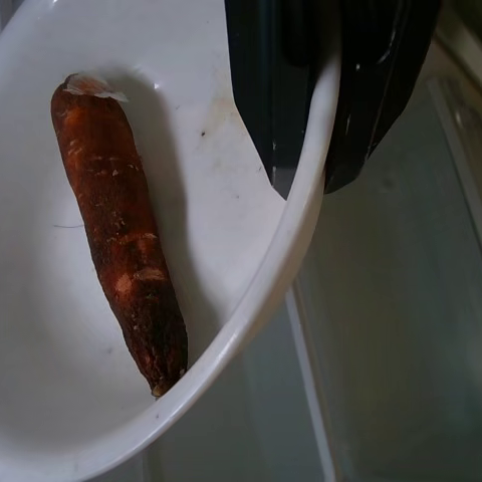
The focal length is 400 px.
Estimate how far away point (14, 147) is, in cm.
17.4
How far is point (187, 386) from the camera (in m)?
0.076
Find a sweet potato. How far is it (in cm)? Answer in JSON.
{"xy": [122, 252], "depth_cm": 12.0}
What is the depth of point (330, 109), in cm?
6.6
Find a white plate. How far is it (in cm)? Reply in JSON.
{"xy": [20, 332], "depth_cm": 15.6}
